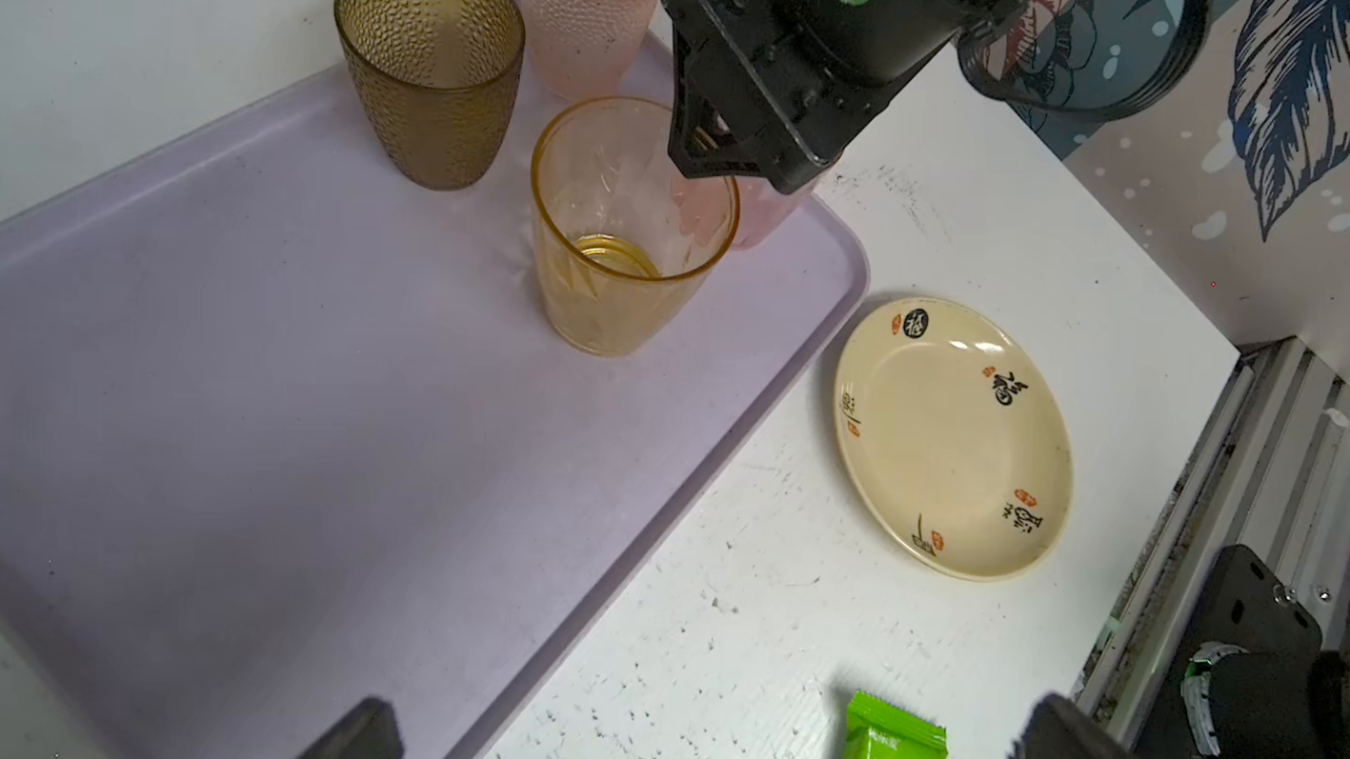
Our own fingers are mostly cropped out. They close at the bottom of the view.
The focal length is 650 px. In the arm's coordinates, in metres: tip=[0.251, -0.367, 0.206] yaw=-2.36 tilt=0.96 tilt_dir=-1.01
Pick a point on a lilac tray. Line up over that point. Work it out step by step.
Lilac tray: pixel (227, 411)
Spot straight below the gripper: (557, 713)
Gap right in the image ≈ -0.143 m
Gap up in the image ≈ 0.103 m
Image right, in the arm's axes = (cos(yaw), sin(yaw)) = (cos(-2.36), sin(-2.36)) = (-0.710, -0.704)
Image up, in the arm's axes = (-sin(yaw), cos(yaw)) = (0.704, -0.710)
Move = gap right × image right + gap up × image up = -0.143 × (-0.710, -0.704) + 0.103 × (0.704, -0.710) = (0.174, 0.028) m
New position = tip + move = (0.251, -0.367) + (0.174, 0.028) = (0.425, -0.339) m
Length of the move = √(0.174² + 0.028²) = 0.176 m
Already lined up (within 0.02 m)? 0.176 ≥ 0.02, so no
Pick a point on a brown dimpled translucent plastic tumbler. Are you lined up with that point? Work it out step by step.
Brown dimpled translucent plastic tumbler: pixel (430, 23)
Spot straight below the gripper: (557, 713)
Gap right in the image ≈ -0.092 m
Gap up in the image ≈ 0.273 m
Image right, in the arm's axes = (cos(yaw), sin(yaw)) = (cos(-2.36), sin(-2.36)) = (-0.710, -0.704)
Image up, in the arm's axes = (-sin(yaw), cos(yaw)) = (0.704, -0.710)
Move = gap right × image right + gap up × image up = -0.092 × (-0.710, -0.704) + 0.273 × (0.704, -0.710) = (0.258, -0.129) m
New position = tip + move = (0.251, -0.367) + (0.258, -0.129) = (0.509, -0.496) m
Length of the move = √(0.258² + (-0.129)²) = 0.288 m
Lined up (within 0.02 m)? 0.288 ≥ 0.02, so no
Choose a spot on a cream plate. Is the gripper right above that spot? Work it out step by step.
Cream plate: pixel (951, 428)
Spot straight below the gripper: (557, 713)
Gap right in the image ≈ 0.210 m
Gap up in the image ≈ 0.134 m
Image right, in the arm's axes = (cos(yaw), sin(yaw)) = (cos(-2.36), sin(-2.36)) = (-0.710, -0.704)
Image up, in the arm's axes = (-sin(yaw), cos(yaw)) = (0.704, -0.710)
Move = gap right × image right + gap up × image up = 0.210 × (-0.710, -0.704) + 0.134 × (0.704, -0.710) = (-0.055, -0.243) m
New position = tip + move = (0.251, -0.367) + (-0.055, -0.243) = (0.196, -0.610) m
Length of the move = √((-0.055)² + (-0.243)²) = 0.249 m
Lined up (within 0.02 m)? 0.249 ≥ 0.02, so no
